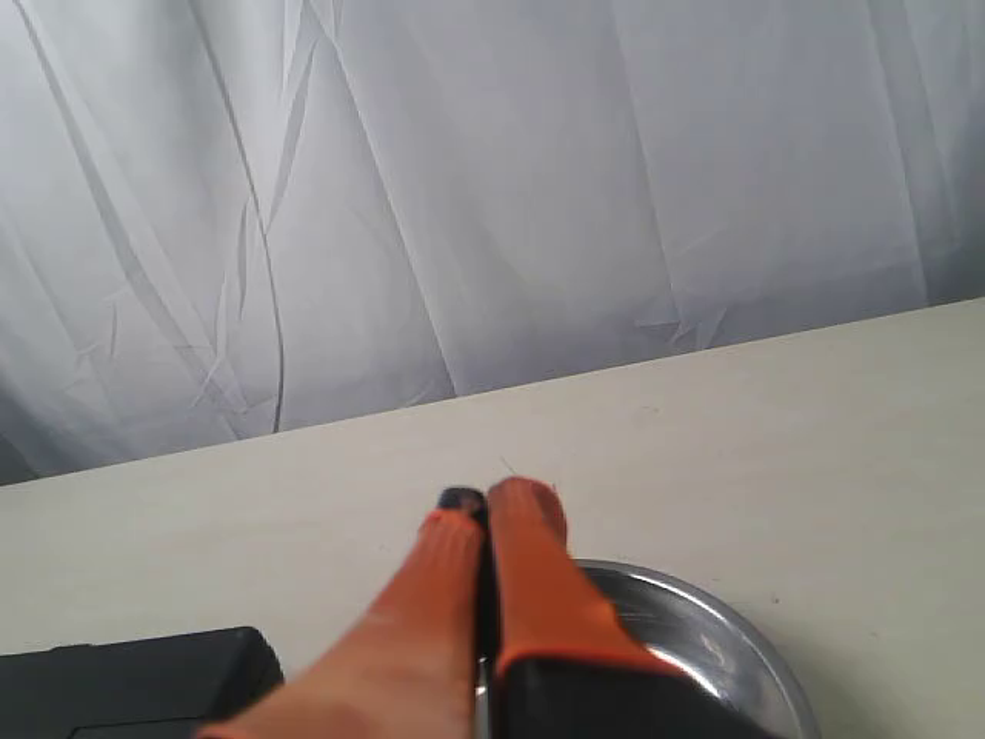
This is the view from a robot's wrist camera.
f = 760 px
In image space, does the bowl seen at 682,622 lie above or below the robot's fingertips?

below

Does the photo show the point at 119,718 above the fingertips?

no

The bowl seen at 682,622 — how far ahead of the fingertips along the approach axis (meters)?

approx. 0.207 m

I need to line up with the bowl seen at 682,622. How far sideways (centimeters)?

right 9.9 cm

